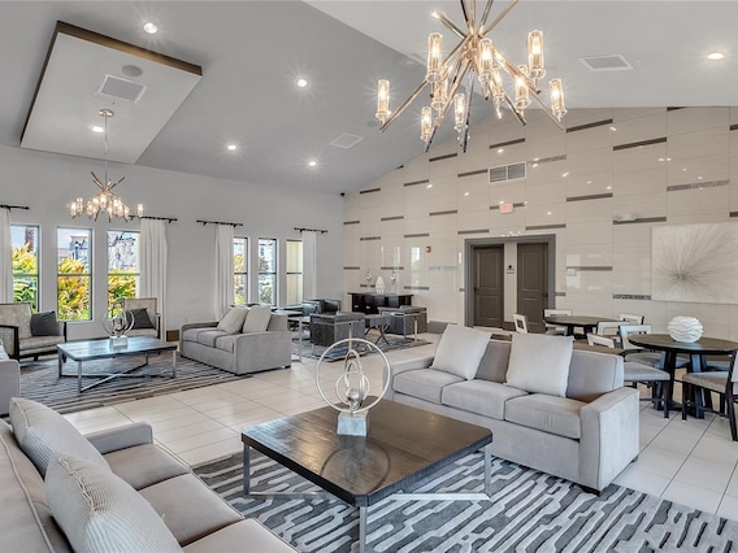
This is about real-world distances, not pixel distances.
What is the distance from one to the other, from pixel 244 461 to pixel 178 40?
15.3 ft

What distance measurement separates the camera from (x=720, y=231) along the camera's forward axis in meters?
5.97

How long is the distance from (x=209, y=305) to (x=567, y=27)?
25.8 ft

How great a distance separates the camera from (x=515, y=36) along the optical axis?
4.26 meters

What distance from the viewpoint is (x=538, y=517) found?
249 cm

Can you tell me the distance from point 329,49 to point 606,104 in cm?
415

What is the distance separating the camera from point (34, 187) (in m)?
7.22

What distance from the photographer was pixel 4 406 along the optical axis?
4.16m

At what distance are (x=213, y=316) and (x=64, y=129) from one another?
4.24 meters

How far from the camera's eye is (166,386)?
5391mm

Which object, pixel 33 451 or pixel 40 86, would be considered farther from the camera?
pixel 40 86

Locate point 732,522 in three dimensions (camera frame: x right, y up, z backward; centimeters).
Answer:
(206, -139, -241)

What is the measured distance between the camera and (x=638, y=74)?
15.8 feet

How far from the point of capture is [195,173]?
8876mm

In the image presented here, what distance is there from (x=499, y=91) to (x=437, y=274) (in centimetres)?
698

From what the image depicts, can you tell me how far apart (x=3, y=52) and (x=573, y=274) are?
838cm

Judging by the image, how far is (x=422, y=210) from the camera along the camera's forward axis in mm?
9951

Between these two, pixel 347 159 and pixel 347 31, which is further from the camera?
pixel 347 159

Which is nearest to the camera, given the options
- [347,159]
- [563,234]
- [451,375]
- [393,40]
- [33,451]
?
[33,451]

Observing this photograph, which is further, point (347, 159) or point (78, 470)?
point (347, 159)

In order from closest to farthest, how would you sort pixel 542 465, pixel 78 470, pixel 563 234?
1. pixel 78 470
2. pixel 542 465
3. pixel 563 234

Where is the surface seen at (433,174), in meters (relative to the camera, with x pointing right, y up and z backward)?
(1.45, 2.29, -9.73)

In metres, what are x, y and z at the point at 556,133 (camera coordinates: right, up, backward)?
(3.38, 2.58, -7.74)
